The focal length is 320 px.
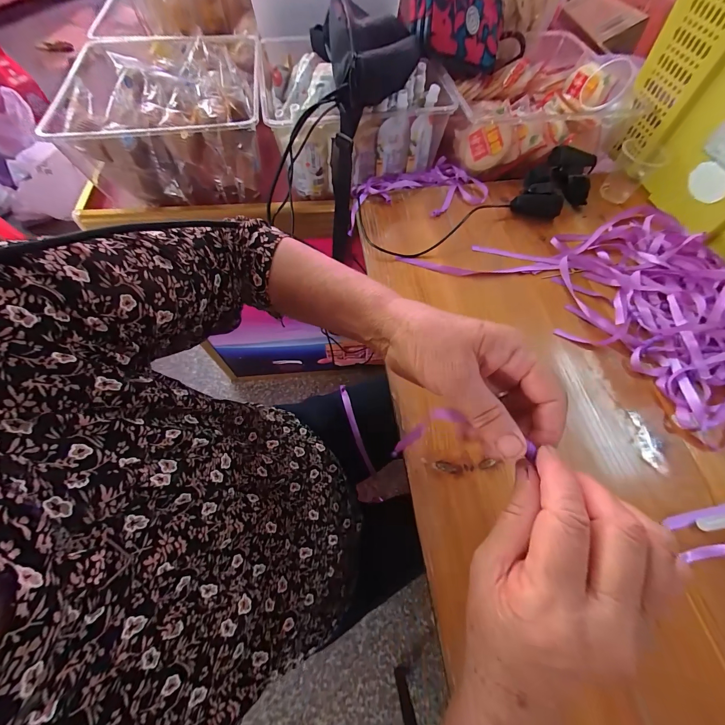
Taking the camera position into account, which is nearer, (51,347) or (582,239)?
(51,347)

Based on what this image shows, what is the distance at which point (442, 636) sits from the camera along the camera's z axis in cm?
27.5

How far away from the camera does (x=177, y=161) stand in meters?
0.505

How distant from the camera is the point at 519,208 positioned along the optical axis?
516mm

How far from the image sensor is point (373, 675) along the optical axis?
0.838m

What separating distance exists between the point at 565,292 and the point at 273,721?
1.154m

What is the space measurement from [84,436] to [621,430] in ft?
1.599

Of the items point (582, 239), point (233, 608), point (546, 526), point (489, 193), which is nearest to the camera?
point (546, 526)

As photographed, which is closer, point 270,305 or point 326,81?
point 270,305

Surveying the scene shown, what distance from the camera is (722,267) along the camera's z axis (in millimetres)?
426

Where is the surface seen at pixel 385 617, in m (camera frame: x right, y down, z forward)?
(0.065, 0.712, 0.897)

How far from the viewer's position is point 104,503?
0.181 metres

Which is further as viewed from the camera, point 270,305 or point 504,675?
point 270,305

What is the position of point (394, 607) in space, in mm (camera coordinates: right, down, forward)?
(92, 691, 906)

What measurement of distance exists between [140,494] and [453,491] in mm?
270

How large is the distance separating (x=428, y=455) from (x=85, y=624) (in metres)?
0.281

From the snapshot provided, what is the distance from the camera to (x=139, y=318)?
0.732 ft

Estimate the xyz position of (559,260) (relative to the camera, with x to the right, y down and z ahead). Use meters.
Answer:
(0.287, -0.148, 0.466)

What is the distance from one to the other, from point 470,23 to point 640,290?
53.5cm

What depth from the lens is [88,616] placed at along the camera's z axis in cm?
16.3

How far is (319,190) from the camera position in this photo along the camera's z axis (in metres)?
0.581

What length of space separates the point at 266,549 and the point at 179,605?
0.093 m

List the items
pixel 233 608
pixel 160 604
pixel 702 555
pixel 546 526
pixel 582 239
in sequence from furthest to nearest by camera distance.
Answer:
pixel 582 239
pixel 702 555
pixel 233 608
pixel 160 604
pixel 546 526
